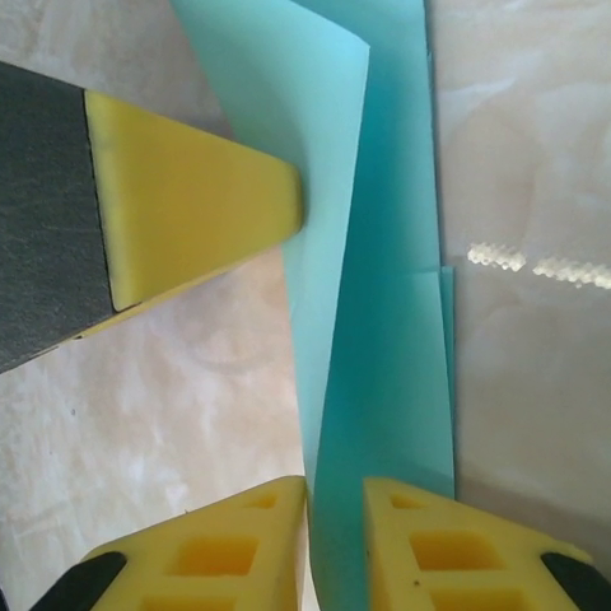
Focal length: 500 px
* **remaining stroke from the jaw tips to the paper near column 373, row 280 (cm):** 2
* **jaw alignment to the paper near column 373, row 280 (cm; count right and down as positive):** +1, -4
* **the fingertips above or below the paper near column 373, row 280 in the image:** below
